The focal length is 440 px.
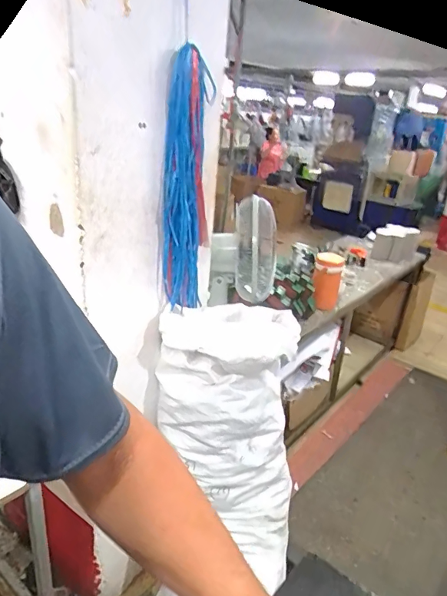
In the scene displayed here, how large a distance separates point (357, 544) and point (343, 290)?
1160 millimetres

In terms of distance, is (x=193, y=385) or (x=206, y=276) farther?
(x=206, y=276)

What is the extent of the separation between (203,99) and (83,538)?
51.70 inches

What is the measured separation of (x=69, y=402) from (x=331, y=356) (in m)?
2.035

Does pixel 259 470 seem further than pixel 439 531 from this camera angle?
No

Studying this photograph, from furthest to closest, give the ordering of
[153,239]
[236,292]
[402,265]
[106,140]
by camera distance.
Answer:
[402,265] > [236,292] > [153,239] > [106,140]

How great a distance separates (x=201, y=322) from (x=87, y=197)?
49.4 cm

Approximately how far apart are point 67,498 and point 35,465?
1194mm

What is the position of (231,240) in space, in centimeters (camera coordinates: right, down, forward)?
(2.7, -19.3, 147.3)

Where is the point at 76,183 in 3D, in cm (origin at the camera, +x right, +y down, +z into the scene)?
(-30.2, -23.4, 90.8)

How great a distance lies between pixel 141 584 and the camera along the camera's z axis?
5.028 ft

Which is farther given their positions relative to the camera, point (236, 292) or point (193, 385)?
point (236, 292)

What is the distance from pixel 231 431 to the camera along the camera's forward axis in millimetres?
1180

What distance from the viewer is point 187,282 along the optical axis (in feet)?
4.002

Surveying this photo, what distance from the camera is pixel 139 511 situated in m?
0.374

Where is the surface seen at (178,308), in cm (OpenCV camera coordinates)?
(-12.4, 2.9, 122.3)

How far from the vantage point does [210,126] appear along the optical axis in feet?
3.633

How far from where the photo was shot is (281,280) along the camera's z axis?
6.022ft

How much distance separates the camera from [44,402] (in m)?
0.275

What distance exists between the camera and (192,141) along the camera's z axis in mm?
1052

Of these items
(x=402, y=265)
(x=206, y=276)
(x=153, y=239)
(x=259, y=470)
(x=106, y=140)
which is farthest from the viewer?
(x=402, y=265)

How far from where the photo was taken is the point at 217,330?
1.221 metres

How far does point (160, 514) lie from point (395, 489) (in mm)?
1700
